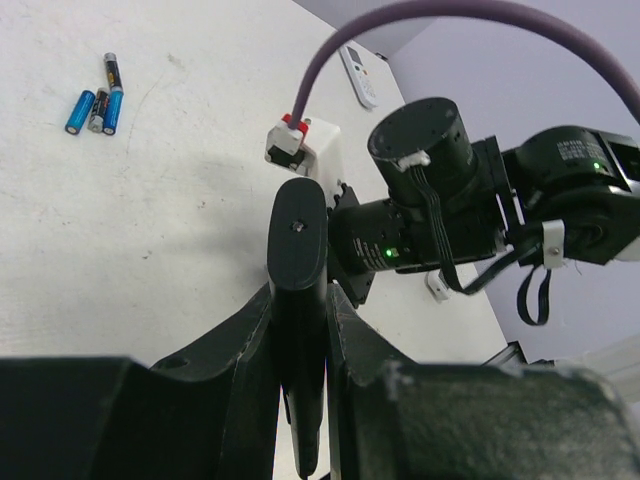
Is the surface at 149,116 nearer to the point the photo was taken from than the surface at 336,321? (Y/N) N
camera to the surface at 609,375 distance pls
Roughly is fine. Its depth is about 41 cm.
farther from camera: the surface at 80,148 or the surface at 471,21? The surface at 471,21 is the more distant one.
